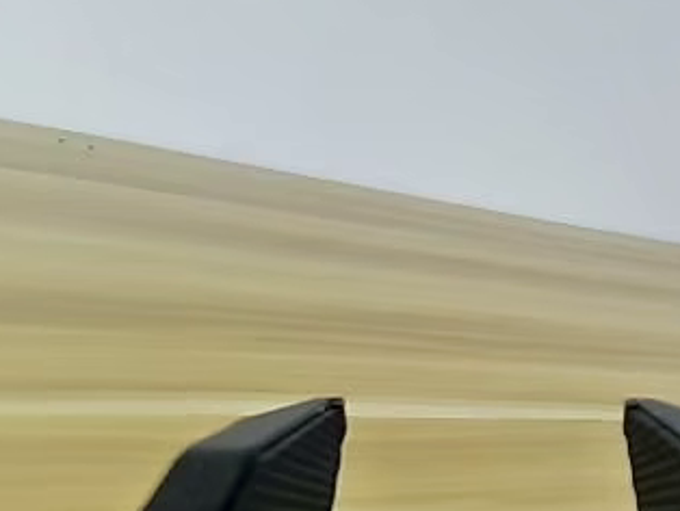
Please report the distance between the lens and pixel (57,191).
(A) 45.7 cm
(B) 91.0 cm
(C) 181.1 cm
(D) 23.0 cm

A

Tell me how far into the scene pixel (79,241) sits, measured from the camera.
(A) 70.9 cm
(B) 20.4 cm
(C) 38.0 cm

C

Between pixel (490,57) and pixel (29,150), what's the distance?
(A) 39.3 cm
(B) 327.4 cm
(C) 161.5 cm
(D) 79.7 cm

A

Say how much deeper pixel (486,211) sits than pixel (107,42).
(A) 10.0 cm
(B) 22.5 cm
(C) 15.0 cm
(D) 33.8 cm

A

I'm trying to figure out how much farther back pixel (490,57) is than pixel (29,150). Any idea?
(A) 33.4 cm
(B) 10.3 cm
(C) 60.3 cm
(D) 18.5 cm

B

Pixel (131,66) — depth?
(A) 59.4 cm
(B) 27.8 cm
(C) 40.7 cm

A

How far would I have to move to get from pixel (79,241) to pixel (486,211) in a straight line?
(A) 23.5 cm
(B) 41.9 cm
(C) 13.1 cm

B

